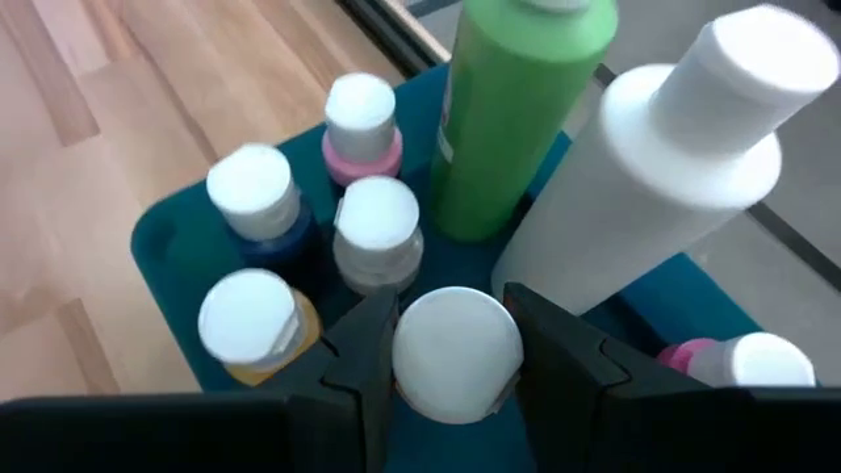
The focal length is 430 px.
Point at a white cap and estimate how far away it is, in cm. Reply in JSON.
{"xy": [456, 347], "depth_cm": 8.7}
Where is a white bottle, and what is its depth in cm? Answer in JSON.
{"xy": [673, 162], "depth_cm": 10.7}
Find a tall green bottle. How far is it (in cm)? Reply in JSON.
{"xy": [532, 44], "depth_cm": 12.4}
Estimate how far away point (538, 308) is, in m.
0.088
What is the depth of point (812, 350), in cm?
110.6
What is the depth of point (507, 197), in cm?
20.1
